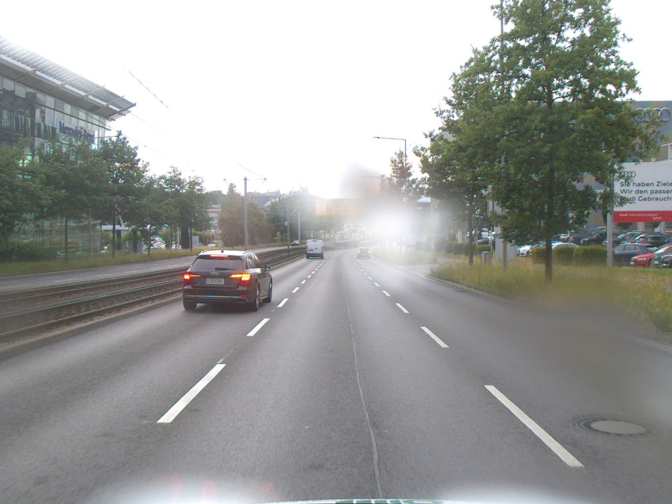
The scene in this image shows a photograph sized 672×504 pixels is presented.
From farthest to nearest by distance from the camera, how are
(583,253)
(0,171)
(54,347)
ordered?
1. (0,171)
2. (583,253)
3. (54,347)

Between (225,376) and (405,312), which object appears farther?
(405,312)

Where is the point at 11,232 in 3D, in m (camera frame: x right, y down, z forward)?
(-21.44, -1.23, 45.39)

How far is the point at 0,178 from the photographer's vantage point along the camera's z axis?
42.7m

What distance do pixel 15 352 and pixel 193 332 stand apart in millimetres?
3531

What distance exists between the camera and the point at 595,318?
45.2 feet

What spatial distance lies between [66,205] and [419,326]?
47187mm

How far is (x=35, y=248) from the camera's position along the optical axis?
63.9 m

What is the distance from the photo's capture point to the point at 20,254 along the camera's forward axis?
60933mm

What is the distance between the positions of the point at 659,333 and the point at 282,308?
31.2 ft

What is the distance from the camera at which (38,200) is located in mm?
45602

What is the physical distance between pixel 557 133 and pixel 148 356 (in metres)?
14.9

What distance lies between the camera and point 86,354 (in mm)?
9804

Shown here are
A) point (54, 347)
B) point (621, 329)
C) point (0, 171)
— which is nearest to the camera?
point (54, 347)

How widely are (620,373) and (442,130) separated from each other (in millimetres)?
26165

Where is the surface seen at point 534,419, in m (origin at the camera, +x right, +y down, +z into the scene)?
(1.82, 1.46, 6.19)

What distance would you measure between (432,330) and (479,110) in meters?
10.9

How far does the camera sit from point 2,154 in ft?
152

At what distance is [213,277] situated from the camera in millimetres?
15022

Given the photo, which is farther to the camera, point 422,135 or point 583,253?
point 583,253

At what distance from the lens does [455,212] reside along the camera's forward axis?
108 feet

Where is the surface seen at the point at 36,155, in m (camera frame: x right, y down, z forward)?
(-24.00, -7.40, 54.94)

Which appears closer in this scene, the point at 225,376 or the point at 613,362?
the point at 225,376
